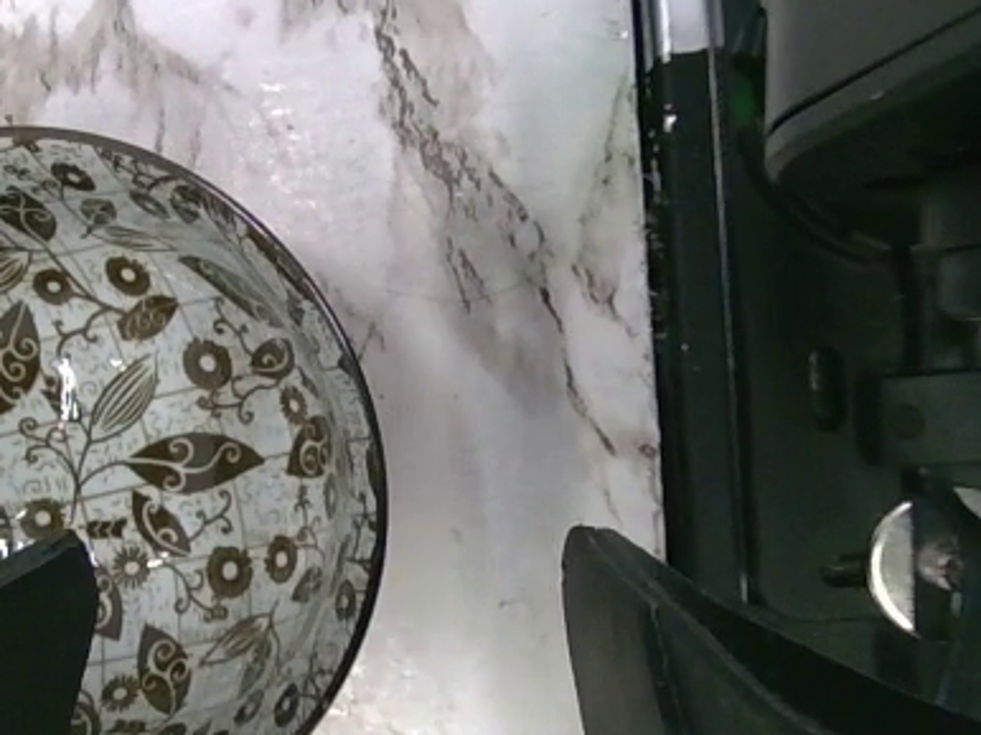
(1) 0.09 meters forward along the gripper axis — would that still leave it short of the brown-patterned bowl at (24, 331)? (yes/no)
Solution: no
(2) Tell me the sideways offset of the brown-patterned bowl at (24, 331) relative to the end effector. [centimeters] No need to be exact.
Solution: left: 6 centimeters
